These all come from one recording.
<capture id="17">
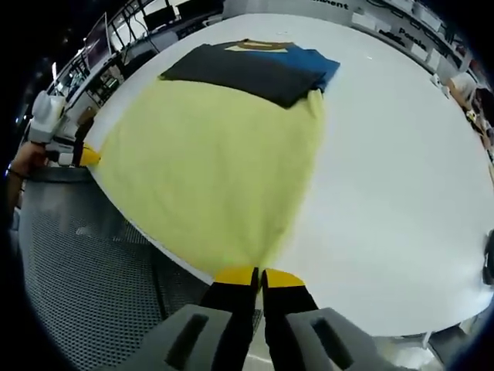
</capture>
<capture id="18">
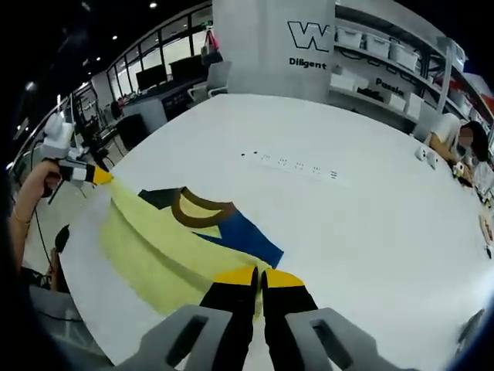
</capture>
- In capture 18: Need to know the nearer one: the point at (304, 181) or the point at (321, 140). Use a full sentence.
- Looking at the point at (304, 181) and the point at (321, 140), what sits nearer the lens is the point at (304, 181).
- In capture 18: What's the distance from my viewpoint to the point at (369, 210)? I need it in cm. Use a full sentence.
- The camera is separated from the point at (369, 210) by 27.6 cm.
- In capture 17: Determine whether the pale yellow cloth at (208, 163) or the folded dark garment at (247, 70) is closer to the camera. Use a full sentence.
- Depth-wise, of the pale yellow cloth at (208, 163) and the folded dark garment at (247, 70), the nearer is the pale yellow cloth.
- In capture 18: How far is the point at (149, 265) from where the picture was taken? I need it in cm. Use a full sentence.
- The estimated depth of the point at (149, 265) from the camera is 18.7 cm.
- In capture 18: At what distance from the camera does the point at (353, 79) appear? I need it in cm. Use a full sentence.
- The point at (353, 79) is at a depth of 122.7 cm.
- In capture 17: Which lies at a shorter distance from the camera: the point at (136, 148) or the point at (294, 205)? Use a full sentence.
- Of the two, the point at (136, 148) and the point at (294, 205), the one nearest the camera is the point at (294, 205).
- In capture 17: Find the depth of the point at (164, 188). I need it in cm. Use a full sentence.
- The point at (164, 188) lies at roughly 15.3 cm from the camera.
